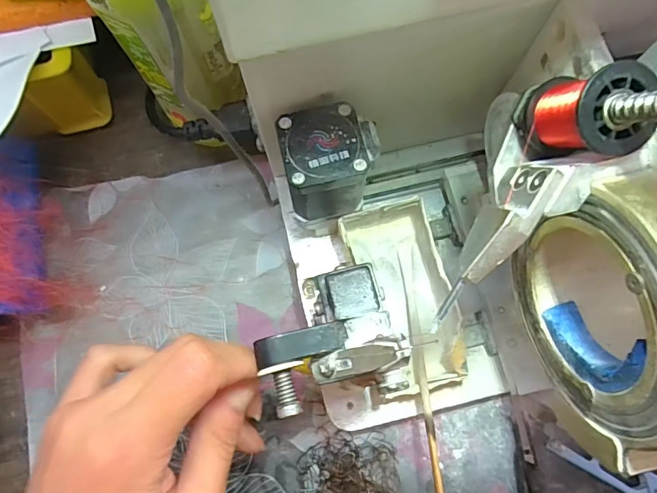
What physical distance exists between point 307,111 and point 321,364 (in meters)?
0.127

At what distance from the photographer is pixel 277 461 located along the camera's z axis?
0.941ft

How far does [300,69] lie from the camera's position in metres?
0.221

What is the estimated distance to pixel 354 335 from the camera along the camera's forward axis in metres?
0.179

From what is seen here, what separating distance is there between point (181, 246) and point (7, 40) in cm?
16.5

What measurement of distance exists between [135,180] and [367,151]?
0.655 ft

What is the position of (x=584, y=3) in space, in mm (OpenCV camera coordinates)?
(111, -105, 193)

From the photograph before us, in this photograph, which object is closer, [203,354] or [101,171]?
[203,354]

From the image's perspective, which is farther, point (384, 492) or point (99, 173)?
point (99, 173)

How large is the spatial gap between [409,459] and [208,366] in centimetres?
18.7

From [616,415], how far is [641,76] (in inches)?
4.41

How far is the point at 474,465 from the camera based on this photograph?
0.938 feet

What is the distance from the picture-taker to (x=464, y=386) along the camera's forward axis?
280mm

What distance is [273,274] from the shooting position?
32.0 centimetres

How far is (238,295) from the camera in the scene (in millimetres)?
317

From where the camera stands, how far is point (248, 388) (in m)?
0.192

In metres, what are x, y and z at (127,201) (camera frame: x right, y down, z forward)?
(-0.150, -0.034, 0.333)

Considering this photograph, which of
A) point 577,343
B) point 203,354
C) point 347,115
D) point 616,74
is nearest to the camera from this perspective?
point 616,74

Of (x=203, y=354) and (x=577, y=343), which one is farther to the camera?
(x=577, y=343)

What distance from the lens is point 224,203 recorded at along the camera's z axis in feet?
1.095

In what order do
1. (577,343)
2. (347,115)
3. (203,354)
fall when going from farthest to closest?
1. (347,115)
2. (577,343)
3. (203,354)

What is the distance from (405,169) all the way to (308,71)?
0.119 meters

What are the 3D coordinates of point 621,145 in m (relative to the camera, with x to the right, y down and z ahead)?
(0.090, -0.031, 0.136)
